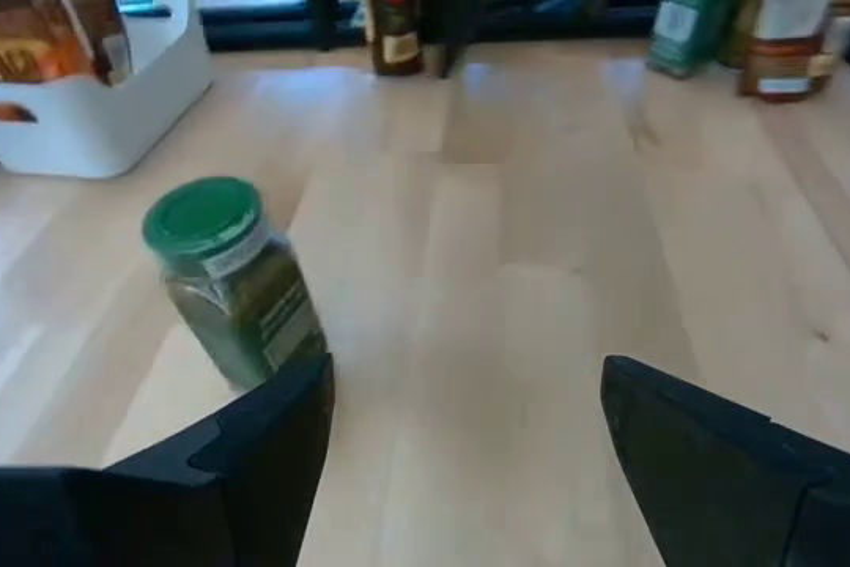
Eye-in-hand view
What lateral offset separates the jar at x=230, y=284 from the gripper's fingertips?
Just about 7.8 centimetres left.
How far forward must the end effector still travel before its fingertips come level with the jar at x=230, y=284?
8.4 centimetres forward.
